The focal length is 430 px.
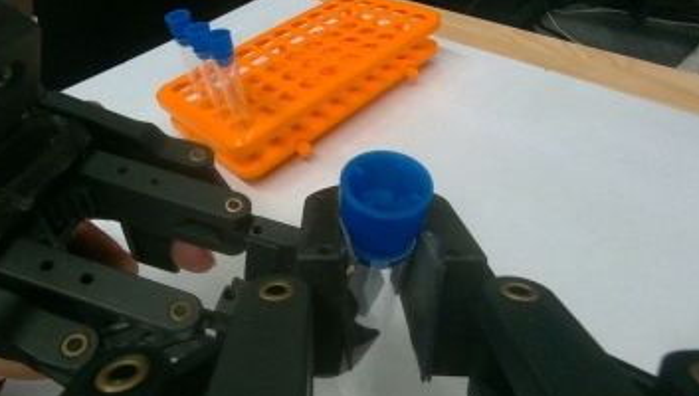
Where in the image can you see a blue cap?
(387, 202)

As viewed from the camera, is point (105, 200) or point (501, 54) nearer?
point (105, 200)

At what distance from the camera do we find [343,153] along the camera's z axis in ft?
1.142

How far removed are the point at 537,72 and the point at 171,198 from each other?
0.375 meters

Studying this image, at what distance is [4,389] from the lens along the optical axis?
23.5cm

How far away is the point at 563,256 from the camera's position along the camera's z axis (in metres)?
0.263

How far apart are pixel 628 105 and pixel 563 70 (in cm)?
9.6

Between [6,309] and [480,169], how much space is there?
292 mm

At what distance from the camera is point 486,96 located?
0.383m

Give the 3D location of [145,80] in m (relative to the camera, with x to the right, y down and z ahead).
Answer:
(-0.227, -0.131, 0.468)

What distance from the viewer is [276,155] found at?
32.5 centimetres

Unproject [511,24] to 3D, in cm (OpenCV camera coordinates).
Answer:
(59.0, -63.2, 159.6)

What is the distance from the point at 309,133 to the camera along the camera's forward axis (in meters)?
0.340

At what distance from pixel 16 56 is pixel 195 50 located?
0.631 feet

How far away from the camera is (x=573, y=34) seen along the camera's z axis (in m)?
1.662

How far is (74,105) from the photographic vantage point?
0.414ft

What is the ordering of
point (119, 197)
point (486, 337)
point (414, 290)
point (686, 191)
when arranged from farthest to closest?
point (686, 191), point (119, 197), point (414, 290), point (486, 337)

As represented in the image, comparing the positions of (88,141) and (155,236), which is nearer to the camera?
(88,141)
